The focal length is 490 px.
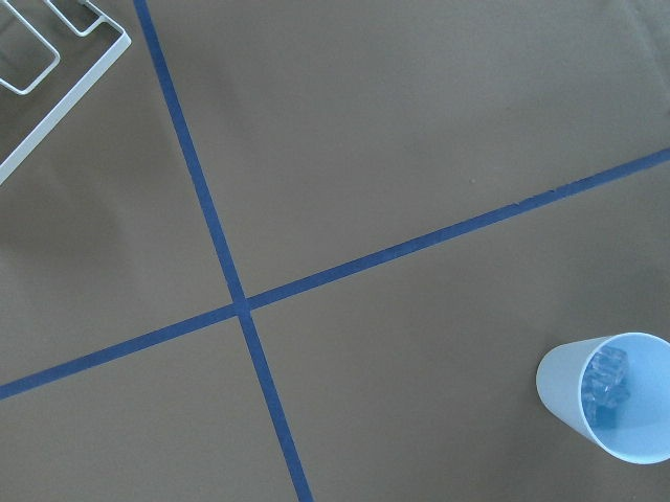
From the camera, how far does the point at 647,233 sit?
1.290ft

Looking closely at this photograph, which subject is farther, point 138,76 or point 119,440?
point 138,76

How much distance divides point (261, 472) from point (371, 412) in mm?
92

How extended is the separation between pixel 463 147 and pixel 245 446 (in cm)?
28.9

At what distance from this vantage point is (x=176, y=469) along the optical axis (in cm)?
35.8

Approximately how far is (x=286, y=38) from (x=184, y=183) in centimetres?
14.8

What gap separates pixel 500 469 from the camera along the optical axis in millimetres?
366

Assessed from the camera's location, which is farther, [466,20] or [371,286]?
[466,20]

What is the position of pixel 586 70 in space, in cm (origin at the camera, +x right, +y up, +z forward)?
(21.2, 15.5, 41.1)

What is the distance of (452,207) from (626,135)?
0.16 m

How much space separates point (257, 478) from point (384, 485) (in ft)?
0.31

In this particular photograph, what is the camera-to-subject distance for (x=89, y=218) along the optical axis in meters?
0.38

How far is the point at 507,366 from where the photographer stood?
37.6cm

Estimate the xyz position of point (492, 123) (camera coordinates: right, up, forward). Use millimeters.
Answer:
(129, 107, 401)

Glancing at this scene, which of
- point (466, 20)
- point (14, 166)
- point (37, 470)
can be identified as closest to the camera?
point (37, 470)

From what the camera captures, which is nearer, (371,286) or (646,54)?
(371,286)

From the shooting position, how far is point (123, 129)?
39.0 centimetres

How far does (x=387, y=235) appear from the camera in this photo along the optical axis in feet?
1.27

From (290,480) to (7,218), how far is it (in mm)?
296

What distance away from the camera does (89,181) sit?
0.38 metres

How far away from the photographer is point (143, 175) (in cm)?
38.5

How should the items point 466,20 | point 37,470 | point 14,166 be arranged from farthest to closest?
1. point 466,20
2. point 14,166
3. point 37,470

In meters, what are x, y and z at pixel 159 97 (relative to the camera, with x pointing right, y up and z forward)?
(-0.142, 0.127, 0.394)
